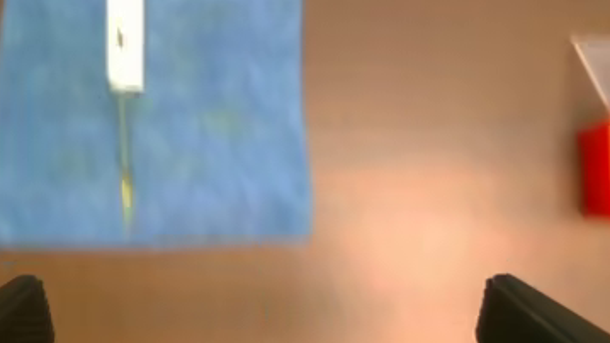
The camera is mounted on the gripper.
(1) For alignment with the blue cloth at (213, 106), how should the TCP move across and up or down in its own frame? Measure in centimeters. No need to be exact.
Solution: You'd move 6 centimeters left and 16 centimeters down.
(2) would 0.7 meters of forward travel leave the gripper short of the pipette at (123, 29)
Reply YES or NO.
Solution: NO.
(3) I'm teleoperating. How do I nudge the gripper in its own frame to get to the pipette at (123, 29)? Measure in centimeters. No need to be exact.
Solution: The gripper should go 14 centimeters left, 9 centimeters down and 41 centimeters forward.
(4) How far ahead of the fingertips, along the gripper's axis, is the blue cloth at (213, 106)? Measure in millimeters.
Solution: It's 386 millimeters.
